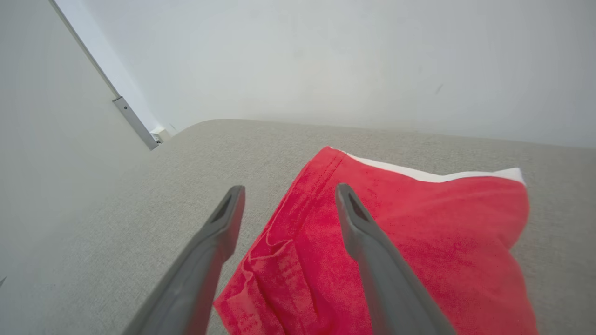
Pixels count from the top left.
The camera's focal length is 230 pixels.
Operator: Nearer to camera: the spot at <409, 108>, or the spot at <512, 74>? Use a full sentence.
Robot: Comparing the spot at <409, 108> with the spot at <512, 74>, the nearer to the camera is the spot at <512, 74>.
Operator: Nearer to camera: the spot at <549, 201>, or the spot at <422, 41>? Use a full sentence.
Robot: Comparing the spot at <549, 201> with the spot at <422, 41>, the nearer to the camera is the spot at <549, 201>.
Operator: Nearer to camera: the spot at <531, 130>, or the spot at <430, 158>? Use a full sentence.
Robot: Comparing the spot at <531, 130> with the spot at <430, 158>, the nearer to the camera is the spot at <430, 158>.
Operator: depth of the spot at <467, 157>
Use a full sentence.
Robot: The distance between the lens and the spot at <467, 157> is 22.3 cm.
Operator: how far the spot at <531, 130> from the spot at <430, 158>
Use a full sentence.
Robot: The spot at <430, 158> lies at a distance from the spot at <531, 130> of about 25.0 cm.
